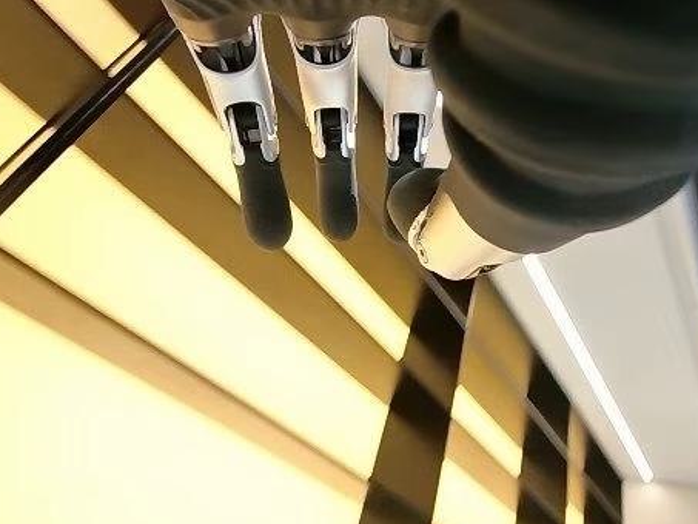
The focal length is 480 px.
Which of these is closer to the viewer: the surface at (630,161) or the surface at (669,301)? The surface at (630,161).
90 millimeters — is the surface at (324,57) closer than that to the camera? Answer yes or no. No.
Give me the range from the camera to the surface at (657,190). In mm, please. Approximately 68 millimeters.
